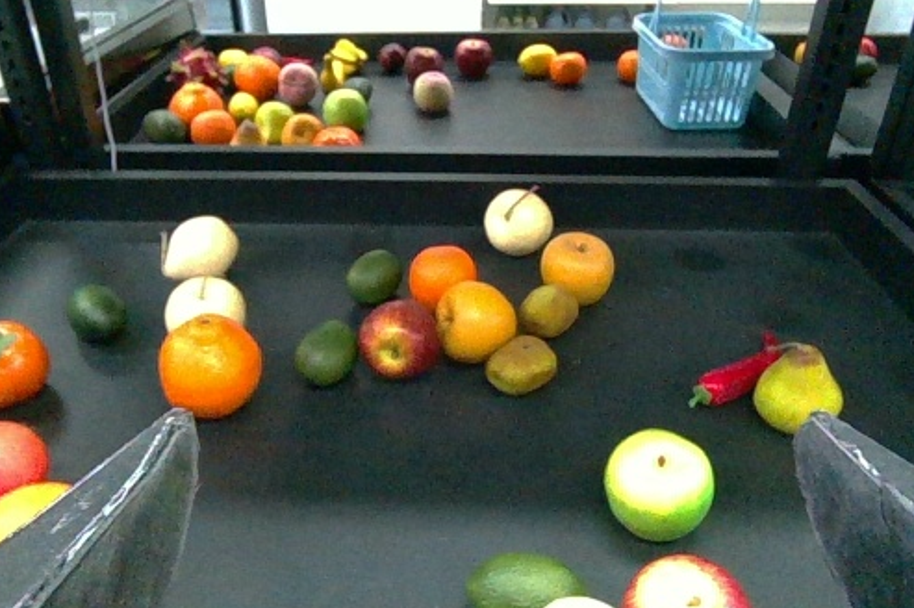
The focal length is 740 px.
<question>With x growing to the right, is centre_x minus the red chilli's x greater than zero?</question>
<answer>no</answer>
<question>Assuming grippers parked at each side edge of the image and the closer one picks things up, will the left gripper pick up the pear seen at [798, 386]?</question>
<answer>no</answer>
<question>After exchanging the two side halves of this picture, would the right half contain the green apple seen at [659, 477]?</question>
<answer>no</answer>
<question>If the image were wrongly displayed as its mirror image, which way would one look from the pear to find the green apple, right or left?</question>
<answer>right</answer>
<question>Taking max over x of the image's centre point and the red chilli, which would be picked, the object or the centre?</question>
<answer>the object</answer>
